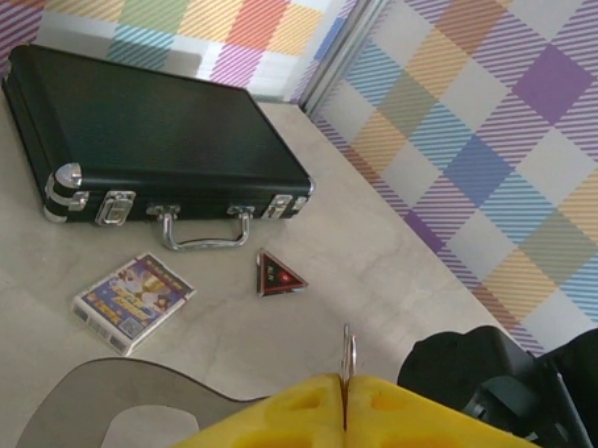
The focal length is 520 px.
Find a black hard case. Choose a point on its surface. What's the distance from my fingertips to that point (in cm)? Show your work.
Where the fingertips would meet: at (344, 405), depth ~ 9.3 cm
Black hard case: at (187, 142), depth ~ 55.0 cm
Forward = object depth - fingertip depth = 55.0 - 9.3 = 45.7 cm
Right of the fingertips ~ -16.3 cm
Down from the fingertips ~ -10.6 cm
Straight-line distance = sqrt(forward**2 + right**2 + down**2) = sqrt(45.7**2 + (-16.3)**2 + (-10.6)**2) = 49.7 cm
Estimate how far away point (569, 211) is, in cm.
78.1
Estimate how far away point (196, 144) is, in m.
0.558
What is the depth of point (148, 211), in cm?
50.0
